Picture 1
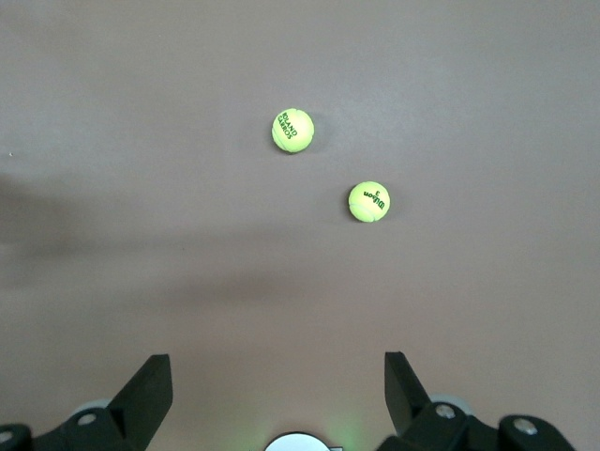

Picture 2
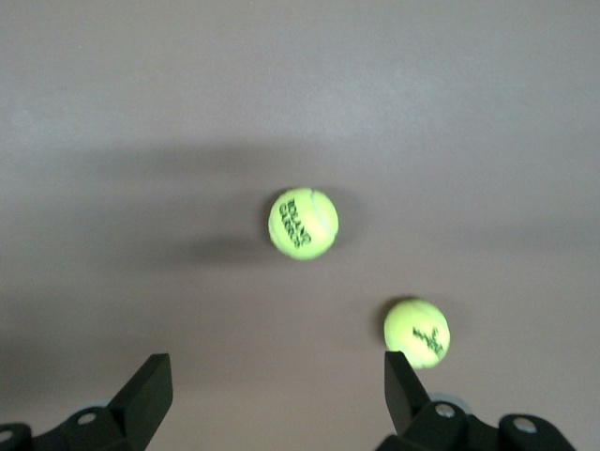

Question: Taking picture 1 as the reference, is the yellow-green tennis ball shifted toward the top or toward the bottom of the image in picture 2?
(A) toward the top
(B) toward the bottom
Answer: (B)

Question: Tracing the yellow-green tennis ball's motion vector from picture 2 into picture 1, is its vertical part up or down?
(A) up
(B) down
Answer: (A)

